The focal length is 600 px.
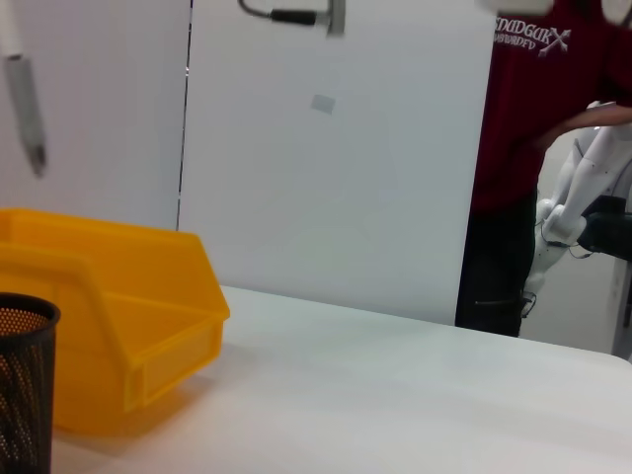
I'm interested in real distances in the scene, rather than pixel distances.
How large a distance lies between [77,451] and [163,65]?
0.545 m

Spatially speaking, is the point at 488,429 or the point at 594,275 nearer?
the point at 488,429

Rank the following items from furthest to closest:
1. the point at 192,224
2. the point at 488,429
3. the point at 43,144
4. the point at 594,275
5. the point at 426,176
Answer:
the point at 594,275 → the point at 192,224 → the point at 426,176 → the point at 43,144 → the point at 488,429

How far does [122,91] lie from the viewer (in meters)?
0.714

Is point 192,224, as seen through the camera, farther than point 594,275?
No

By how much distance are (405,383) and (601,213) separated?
1.541 m

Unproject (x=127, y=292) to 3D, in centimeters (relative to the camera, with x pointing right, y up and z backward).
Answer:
(-15.2, -4.5, -50.7)

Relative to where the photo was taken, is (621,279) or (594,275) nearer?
(621,279)

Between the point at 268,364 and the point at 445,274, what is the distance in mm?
312

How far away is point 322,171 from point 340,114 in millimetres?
78

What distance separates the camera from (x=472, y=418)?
485 mm

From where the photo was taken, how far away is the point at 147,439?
1.313ft

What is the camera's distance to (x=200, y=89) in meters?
0.834

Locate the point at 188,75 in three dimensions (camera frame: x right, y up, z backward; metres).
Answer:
(-0.168, 0.227, -0.835)

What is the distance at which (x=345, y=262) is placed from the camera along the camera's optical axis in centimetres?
80.8

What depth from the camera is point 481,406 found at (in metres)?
0.512

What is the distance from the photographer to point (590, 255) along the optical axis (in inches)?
89.77

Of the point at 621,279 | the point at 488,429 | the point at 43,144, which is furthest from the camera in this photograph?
the point at 621,279

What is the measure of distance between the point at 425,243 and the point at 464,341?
14.4 cm

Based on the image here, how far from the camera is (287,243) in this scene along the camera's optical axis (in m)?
0.828

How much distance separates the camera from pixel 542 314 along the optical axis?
2379 mm

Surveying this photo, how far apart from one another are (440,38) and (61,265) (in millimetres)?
557

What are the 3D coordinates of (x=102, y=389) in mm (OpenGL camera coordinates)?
(-128, -93, -374)
